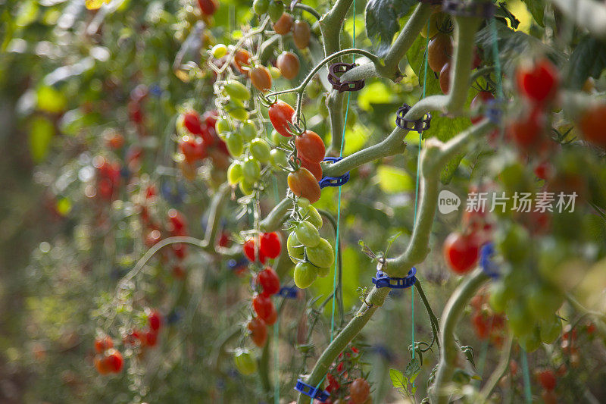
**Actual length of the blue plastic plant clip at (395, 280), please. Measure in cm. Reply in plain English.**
My estimate is 4.0cm.

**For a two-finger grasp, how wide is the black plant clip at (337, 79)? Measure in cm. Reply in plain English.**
About 3.3cm across.

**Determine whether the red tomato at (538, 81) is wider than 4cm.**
nope

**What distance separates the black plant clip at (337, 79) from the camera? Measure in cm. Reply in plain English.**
Looks like 73.8cm.

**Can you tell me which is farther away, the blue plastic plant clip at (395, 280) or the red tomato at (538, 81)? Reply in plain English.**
The farther one is the blue plastic plant clip.

